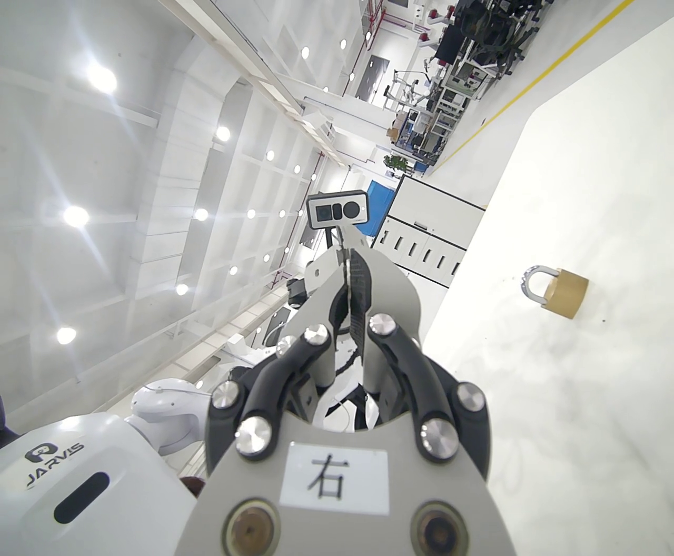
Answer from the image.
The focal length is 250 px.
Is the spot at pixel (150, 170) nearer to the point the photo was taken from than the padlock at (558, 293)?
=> no
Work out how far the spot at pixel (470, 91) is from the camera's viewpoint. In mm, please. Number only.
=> 4316
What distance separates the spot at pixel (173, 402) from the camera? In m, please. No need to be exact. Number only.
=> 0.47
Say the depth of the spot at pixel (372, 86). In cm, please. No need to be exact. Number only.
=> 599
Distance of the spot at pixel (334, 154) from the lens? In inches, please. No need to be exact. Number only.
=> 242
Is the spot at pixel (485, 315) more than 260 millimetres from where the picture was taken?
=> yes
